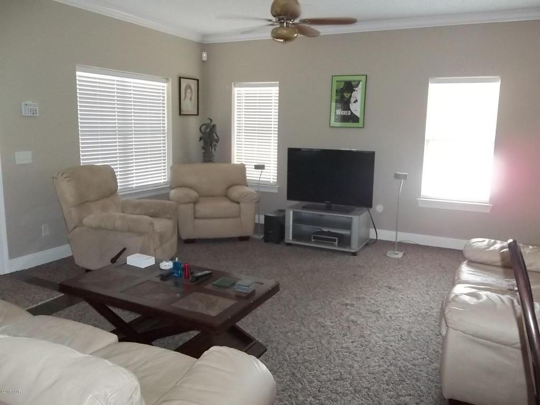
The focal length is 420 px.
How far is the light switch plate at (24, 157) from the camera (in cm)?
410.9
